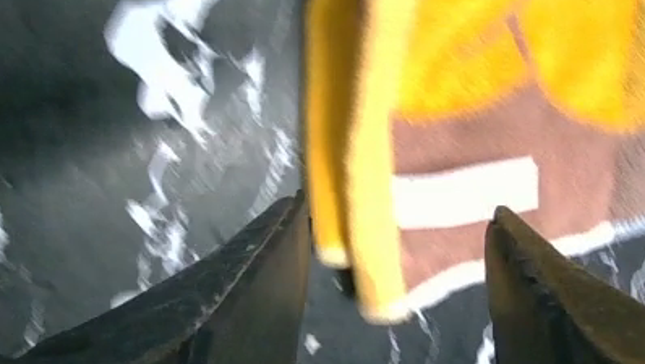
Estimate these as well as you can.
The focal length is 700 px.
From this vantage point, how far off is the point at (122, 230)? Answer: 7.9 inches
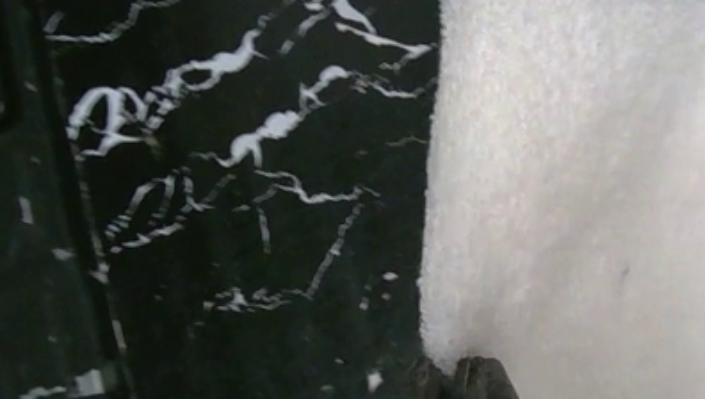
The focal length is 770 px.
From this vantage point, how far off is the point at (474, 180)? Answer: 5.9 inches
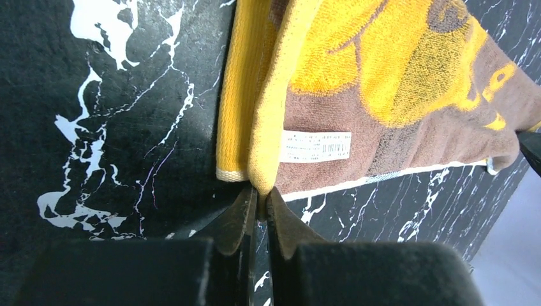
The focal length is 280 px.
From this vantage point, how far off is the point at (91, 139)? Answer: 3.8 inches
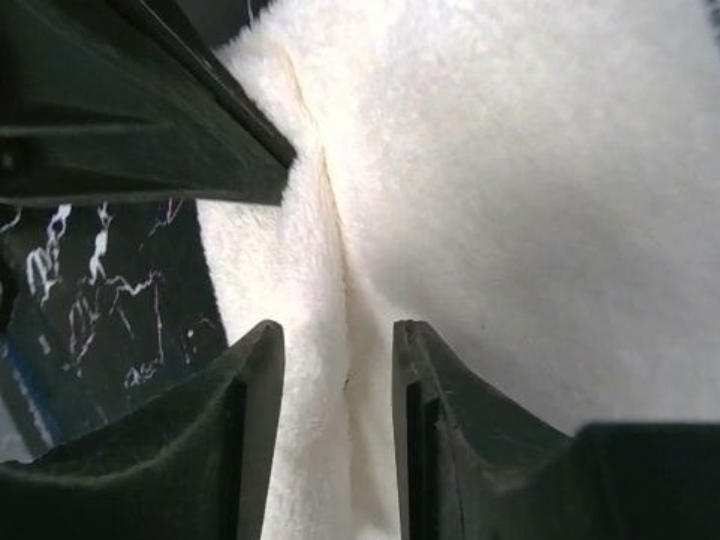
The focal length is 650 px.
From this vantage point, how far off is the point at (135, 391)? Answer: 12.3 inches
